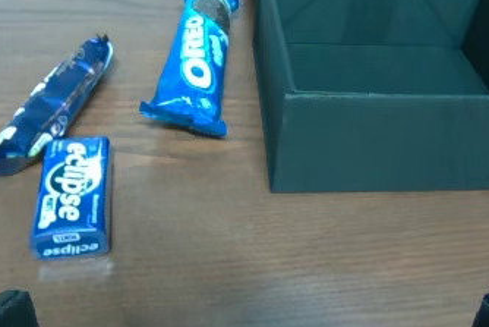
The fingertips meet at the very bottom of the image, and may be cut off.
gripper pushed 49cm where it points... still short of the Oreo packet at (44, 118)?
1. Yes 2. No
2.
Side of the Oreo packet at (44, 118) with respect to the end effector: left or right?
1. right 2. left
2.
